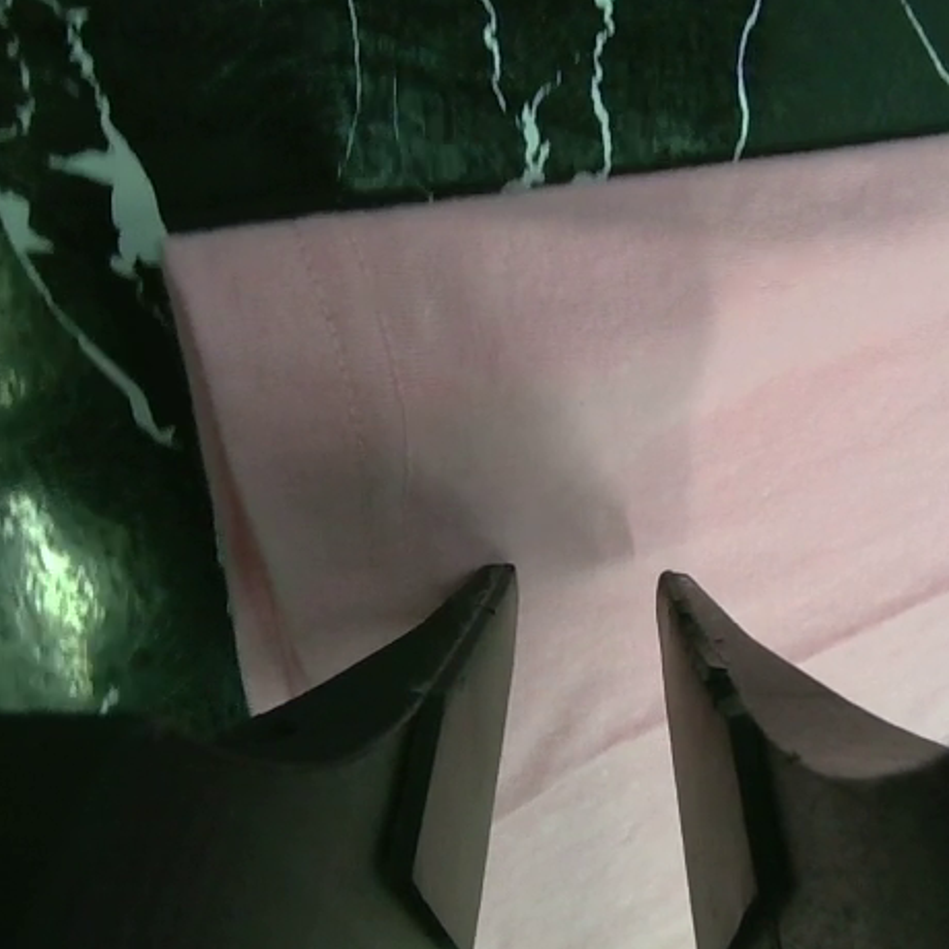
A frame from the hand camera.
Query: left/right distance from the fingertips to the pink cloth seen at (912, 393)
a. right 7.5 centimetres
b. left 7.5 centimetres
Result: a. right 7.5 centimetres
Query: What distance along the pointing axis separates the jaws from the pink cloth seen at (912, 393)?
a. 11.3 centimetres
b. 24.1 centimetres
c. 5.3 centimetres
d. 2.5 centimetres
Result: c. 5.3 centimetres
